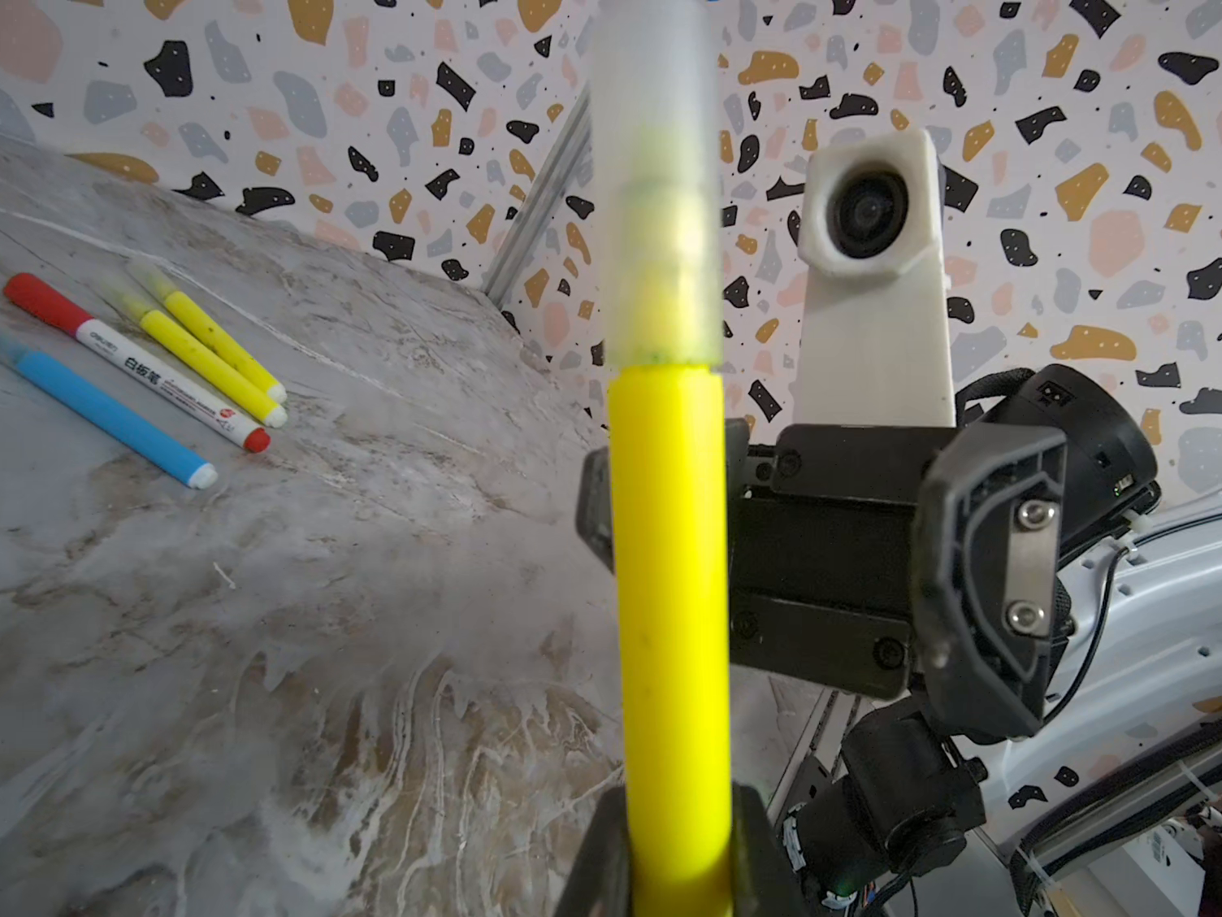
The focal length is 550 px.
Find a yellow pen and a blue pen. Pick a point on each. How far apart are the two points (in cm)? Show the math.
Yellow pen: at (142, 269), depth: about 38.3 cm
Blue pen: at (56, 388), depth: about 28.9 cm
Gap across the image: about 10.8 cm
Depth gap = 38.3 - 28.9 = 9.4 cm
Total distance = sqrt(gap across the image^2 + depth gap^2) = sqrt(10.8^2 + 9.4^2) = 14.3 cm
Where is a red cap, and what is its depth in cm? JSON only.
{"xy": [61, 319], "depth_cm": 31.7}
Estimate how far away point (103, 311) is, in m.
0.352
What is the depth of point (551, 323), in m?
0.849
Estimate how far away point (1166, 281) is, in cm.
55.5
